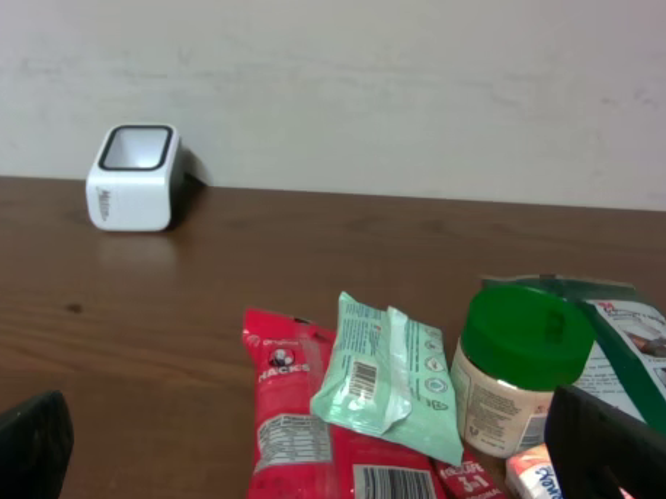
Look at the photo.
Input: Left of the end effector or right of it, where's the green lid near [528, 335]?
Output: right
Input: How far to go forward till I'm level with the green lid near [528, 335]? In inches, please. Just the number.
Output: 5.4
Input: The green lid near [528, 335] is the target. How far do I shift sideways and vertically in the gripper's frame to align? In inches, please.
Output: right: 4.7 / down: 2.7
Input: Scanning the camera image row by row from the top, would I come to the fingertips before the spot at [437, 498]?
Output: yes
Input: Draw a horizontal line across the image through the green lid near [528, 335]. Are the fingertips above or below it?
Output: below
